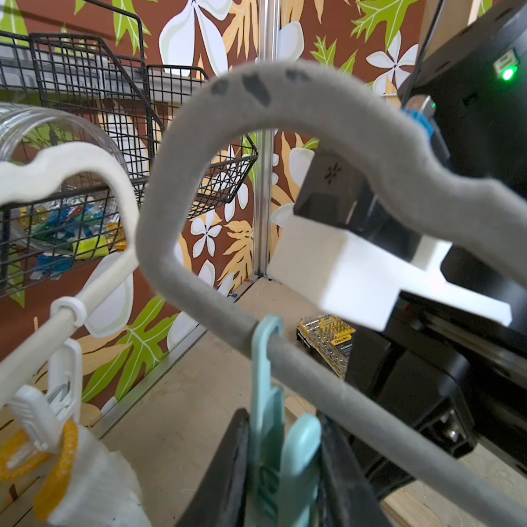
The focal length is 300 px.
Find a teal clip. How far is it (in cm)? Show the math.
Position in the image: (284, 473)
Edge pixels: (250, 420), (319, 423)
Span in the image = sqrt((319 - 250)^2 + (423 - 420)^2) = 69 px
Physical span: about 1.8 cm
Depth = focal length * physical span / span in the image = 300 * 1.8 / 69 = 7.8 cm
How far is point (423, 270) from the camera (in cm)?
8.3
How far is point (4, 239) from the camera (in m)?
0.135
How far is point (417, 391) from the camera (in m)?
0.113
